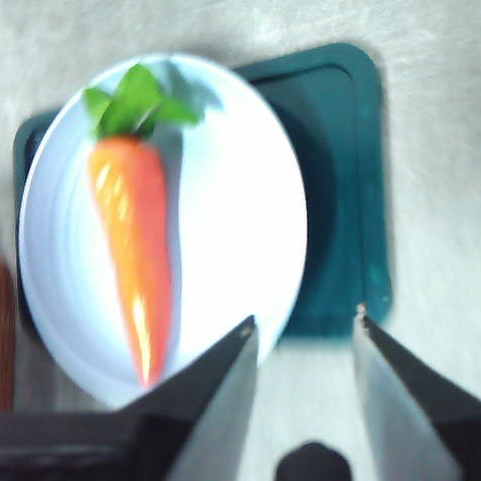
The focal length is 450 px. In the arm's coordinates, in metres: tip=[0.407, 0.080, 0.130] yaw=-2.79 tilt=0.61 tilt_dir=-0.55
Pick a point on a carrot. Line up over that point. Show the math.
Carrot: pixel (125, 165)
Where the gripper would land: (396, 319)
Offset right in the image ~ -0.130 m
Offset up in the image ~ 0.078 m
Image right, in the arm's axes = (cos(yaw), sin(yaw)) = (cos(-2.79), sin(-2.79)) = (-0.939, -0.344)
Image up, in the arm's axes = (-sin(yaw), cos(yaw)) = (0.344, -0.939)
Move = offset right * image right + offset up * image up = -0.130 * (-0.939, -0.344) + 0.078 * (0.344, -0.939) = (0.149, -0.029) m
New position = tip + move = (0.407, 0.080) + (0.149, -0.029) = (0.556, 0.051) m
Length of the move = sqrt(0.149**2 + (-0.029)**2) = 0.152 m
Lined up before moving (within 0.02 m)? 0.152 >= 0.02, so no
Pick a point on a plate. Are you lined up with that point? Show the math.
Plate: pixel (236, 224)
Where the gripper would land: (396, 319)
Offset right in the image ~ -0.087 m
Offset up in the image ~ 0.050 m
Image right, in the arm's axes = (cos(yaw), sin(yaw)) = (cos(-2.79), sin(-2.79)) = (-0.939, -0.344)
Image up, in the arm's axes = (-sin(yaw), cos(yaw)) = (0.344, -0.939)
Move = offset right * image right + offset up * image up = -0.087 * (-0.939, -0.344) + 0.050 * (0.344, -0.939) = (0.099, -0.017) m
New position = tip + move = (0.407, 0.080) + (0.099, -0.017) = (0.506, 0.063) m
Length of the move = sqrt(0.099**2 + (-0.017)**2) = 0.100 m
Lined up (within 0.02 m)? 0.100 >= 0.02, so no
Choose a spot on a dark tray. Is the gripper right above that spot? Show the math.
Dark tray: pixel (322, 90)
Where the gripper would land: (396, 319)
Offset right in the image ~ -0.034 m
Offset up in the image ~ 0.118 m
Image right, in the arm's axes = (cos(yaw), sin(yaw)) = (cos(-2.79), sin(-2.79)) = (-0.939, -0.344)
Image up, in the arm's axes = (-sin(yaw), cos(yaw)) = (0.344, -0.939)
Move = offset right * image right + offset up * image up = -0.034 * (-0.939, -0.344) + 0.118 * (0.344, -0.939) = (0.073, -0.099) m
New position = tip + move = (0.407, 0.080) + (0.073, -0.099) = (0.480, -0.019) m
Length of the move = sqrt(0.073**2 + (-0.099)**2) = 0.123 m
Lined up (within 0.02 m)? 0.123 >= 0.02, so no
